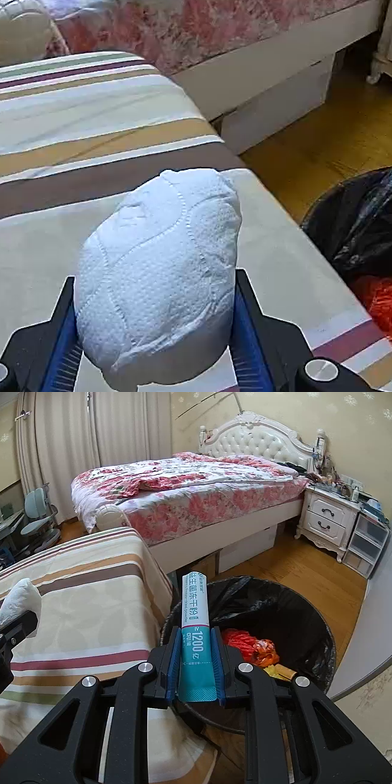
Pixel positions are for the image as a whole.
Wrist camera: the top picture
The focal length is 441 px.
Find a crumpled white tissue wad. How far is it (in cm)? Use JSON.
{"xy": [160, 283], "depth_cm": 9.9}
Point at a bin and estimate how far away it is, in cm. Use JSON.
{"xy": [386, 215], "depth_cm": 37.2}
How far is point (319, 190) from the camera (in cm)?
122.9
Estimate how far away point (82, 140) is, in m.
0.288
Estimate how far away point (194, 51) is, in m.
0.850
